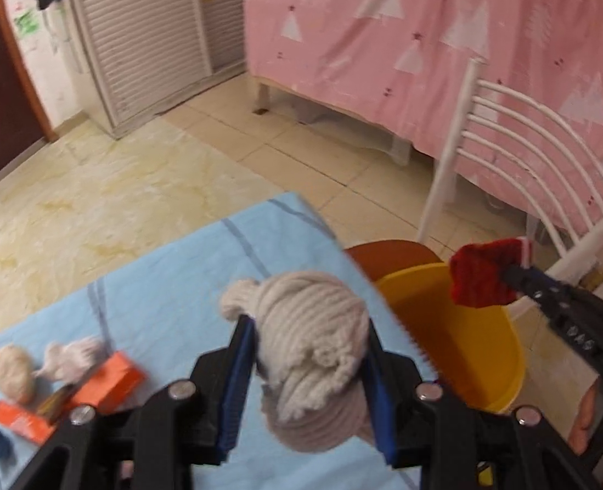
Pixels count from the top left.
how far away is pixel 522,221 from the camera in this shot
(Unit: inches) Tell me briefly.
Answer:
The camera is separated from pixel 522,221 by 53.0 in.
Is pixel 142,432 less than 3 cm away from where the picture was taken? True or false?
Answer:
False.
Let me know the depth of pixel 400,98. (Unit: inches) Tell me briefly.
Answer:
Measured from the camera, pixel 400,98 is 47.6 in away.
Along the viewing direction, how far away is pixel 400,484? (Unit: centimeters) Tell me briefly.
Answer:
The estimated depth of pixel 400,484 from the camera is 19.7 cm.
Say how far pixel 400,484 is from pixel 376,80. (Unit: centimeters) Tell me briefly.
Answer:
The distance separating pixel 400,484 and pixel 376,80 is roughly 136.3 cm.
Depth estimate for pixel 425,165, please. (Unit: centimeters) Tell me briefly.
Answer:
From where the picture was taken, pixel 425,165 is about 156.4 cm away.
